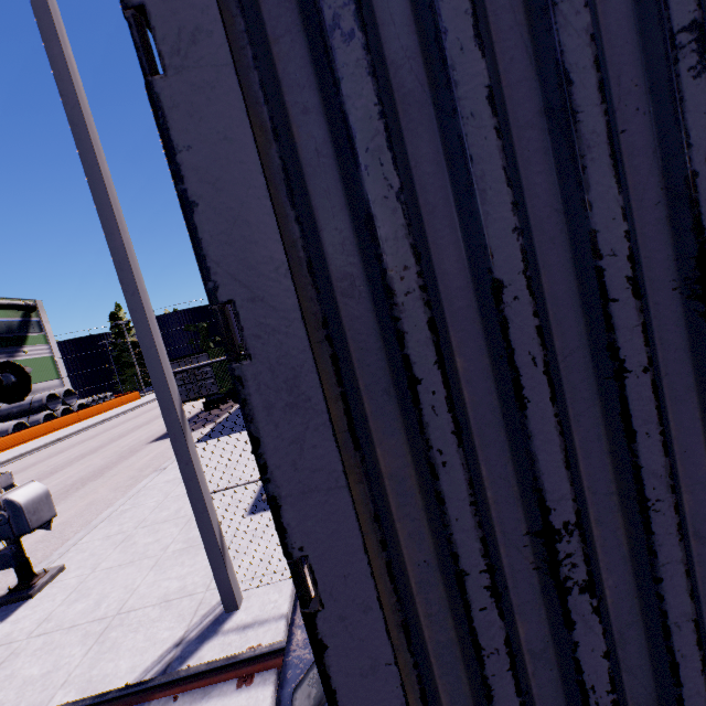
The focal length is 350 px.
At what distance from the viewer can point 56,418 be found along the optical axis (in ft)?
103

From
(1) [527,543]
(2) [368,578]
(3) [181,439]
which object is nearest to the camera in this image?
(2) [368,578]

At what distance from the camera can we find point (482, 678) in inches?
41.4

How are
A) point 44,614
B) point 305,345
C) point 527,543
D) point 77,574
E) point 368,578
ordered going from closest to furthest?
point 305,345 → point 368,578 → point 527,543 → point 44,614 → point 77,574

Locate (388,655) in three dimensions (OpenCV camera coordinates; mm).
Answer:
(100, 843, 982)

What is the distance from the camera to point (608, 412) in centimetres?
100

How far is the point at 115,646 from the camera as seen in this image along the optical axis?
4.19 metres

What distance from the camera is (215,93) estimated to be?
0.84 meters

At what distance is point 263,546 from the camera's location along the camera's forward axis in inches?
215

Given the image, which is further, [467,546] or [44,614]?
[44,614]

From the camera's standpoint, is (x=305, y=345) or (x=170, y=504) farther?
(x=170, y=504)

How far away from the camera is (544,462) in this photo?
991mm

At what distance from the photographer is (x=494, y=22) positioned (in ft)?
2.99

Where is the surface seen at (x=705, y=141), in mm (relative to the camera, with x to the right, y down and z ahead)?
(918, -550, 919)

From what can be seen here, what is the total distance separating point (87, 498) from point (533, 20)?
14346 mm

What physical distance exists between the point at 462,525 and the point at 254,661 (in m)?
3.73

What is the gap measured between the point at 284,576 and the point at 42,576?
4.73 metres

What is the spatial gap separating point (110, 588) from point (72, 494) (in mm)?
8558

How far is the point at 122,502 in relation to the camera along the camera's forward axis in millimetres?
8914

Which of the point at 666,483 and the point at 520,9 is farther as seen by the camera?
the point at 666,483

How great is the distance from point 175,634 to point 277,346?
5006mm

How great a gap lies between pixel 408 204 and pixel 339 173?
20 centimetres

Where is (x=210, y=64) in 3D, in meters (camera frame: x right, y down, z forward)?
(-0.34, -0.68, 0.83)
